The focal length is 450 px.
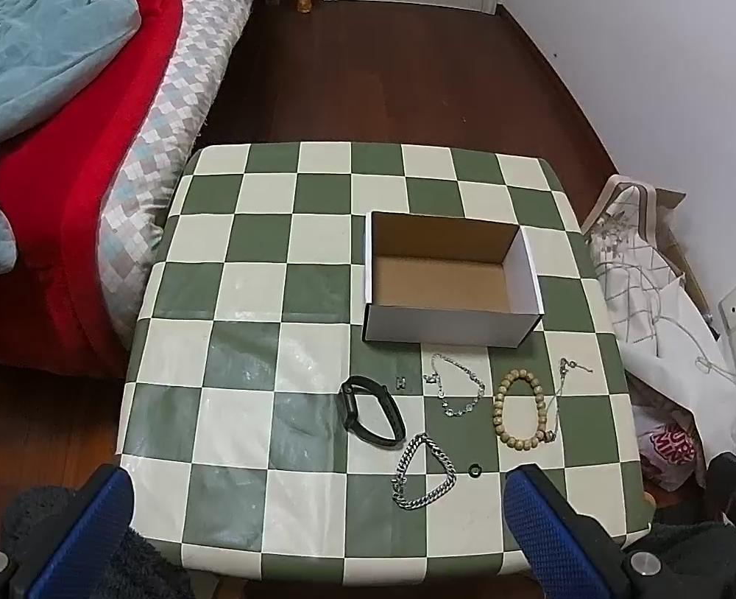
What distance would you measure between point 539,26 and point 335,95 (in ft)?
3.467

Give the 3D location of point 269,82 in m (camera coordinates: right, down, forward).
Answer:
(-0.349, -0.822, 1.530)

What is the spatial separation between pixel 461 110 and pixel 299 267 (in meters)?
1.242

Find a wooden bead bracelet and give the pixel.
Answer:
[521, 408]

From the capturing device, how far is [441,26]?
1.932 meters

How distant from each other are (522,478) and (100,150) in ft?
2.244

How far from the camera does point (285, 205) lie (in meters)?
0.576

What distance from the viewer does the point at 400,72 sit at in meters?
1.620

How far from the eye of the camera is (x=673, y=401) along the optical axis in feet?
2.243

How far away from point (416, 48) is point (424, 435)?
1.819 m

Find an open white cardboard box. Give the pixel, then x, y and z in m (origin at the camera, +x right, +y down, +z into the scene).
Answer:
[450, 281], at (0.097, -0.021, 0.527)

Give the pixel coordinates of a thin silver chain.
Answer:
[455, 384]

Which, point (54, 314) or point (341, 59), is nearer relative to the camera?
point (54, 314)

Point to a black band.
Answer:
(372, 412)

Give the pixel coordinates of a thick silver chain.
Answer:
[422, 473]

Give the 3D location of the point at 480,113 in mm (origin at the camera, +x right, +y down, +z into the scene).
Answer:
(419, -673, 1506)

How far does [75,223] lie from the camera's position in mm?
491

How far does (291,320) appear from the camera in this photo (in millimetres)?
485

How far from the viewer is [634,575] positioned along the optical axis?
0.205ft

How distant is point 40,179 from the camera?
51.5cm

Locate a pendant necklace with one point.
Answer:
(564, 384)

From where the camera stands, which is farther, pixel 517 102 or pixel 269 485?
pixel 517 102

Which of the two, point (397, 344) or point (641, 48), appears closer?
point (397, 344)
